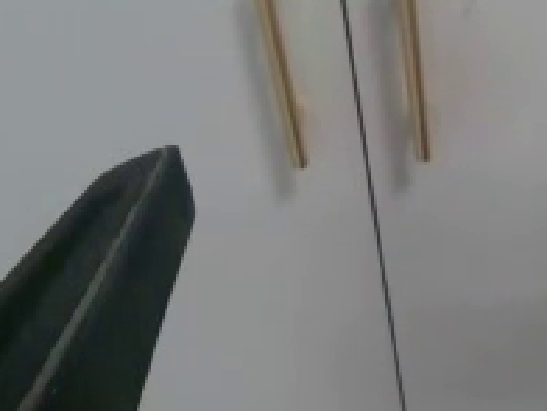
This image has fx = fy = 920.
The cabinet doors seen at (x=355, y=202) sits 64.8 cm from the camera.
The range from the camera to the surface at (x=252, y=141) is 61.7 cm.
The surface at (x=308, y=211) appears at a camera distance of 65.5 cm.
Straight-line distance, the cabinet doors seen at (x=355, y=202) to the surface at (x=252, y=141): 8.8 cm.
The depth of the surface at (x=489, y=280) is 68.9 cm.
